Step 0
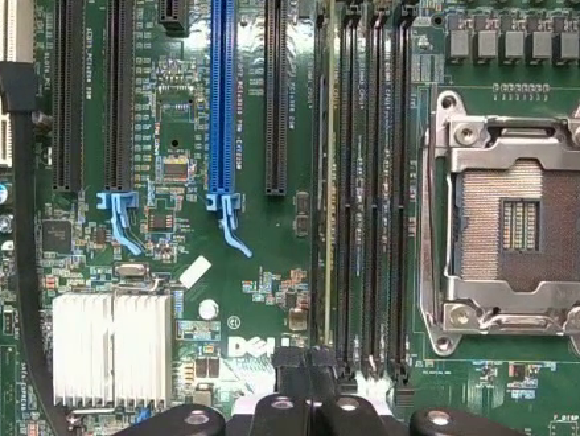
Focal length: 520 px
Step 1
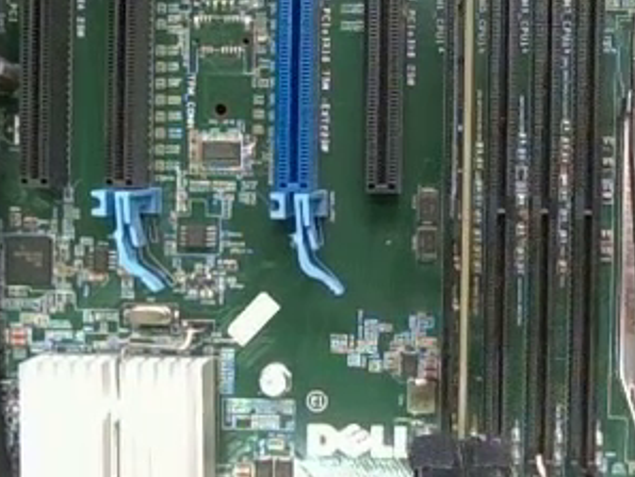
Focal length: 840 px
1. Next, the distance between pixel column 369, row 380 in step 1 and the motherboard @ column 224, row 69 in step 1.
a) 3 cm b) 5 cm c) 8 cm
c
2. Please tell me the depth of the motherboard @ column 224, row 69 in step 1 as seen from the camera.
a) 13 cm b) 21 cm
b
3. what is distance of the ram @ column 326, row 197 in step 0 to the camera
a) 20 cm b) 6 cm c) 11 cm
a
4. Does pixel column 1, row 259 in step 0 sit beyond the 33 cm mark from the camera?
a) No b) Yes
a
